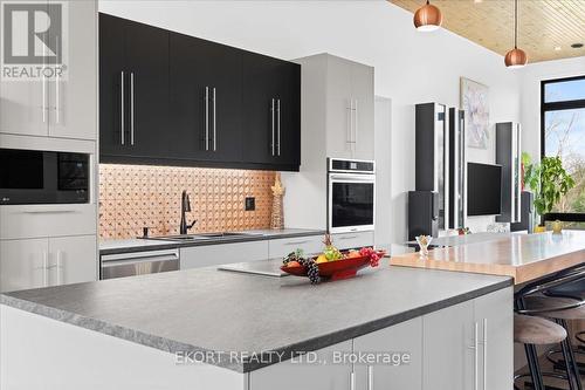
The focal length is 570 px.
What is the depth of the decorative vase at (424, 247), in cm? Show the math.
Opposite edges: (424, 235), (424, 257)
Physical size ~ 10.6 cm
Apparent size = 257 - 235 = 22 px
Distance from the camera = focal length * physical size / apparent size = 570 * 10.6 / 22 = 274.6 cm
